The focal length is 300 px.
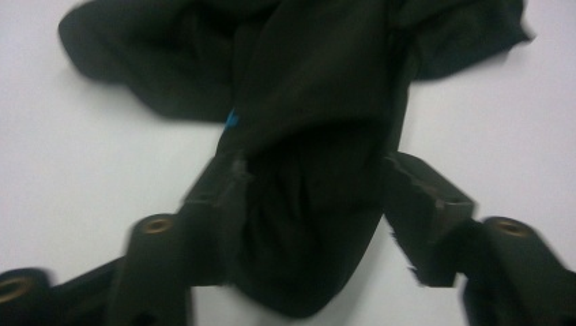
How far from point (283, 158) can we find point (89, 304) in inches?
5.26

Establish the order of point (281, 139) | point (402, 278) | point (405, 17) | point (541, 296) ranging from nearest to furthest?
point (541, 296), point (402, 278), point (281, 139), point (405, 17)

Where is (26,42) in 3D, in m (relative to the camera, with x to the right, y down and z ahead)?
(-0.212, -0.097, 0.239)

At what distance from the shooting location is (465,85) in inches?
8.12

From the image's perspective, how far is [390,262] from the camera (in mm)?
154

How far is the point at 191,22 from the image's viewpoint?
0.736ft

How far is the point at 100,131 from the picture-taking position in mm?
196

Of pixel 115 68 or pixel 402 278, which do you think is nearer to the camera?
pixel 402 278

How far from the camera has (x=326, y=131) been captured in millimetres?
191

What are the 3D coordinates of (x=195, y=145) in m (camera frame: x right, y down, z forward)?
(-0.059, -0.011, 0.189)

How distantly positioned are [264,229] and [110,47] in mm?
174

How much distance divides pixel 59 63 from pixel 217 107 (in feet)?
0.442

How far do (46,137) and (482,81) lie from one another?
0.989ft

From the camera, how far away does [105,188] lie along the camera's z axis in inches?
6.96

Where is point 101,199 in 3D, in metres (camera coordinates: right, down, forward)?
(-0.110, 0.022, 0.174)

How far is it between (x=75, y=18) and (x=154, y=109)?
3.70 inches

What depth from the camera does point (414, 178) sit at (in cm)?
8.3

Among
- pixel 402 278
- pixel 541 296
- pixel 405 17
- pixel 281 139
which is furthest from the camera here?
pixel 405 17

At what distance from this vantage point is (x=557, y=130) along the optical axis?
18.8 centimetres

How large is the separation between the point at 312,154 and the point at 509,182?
11.7 centimetres

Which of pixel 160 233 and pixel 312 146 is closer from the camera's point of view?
pixel 160 233

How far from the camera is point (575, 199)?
16.7 centimetres
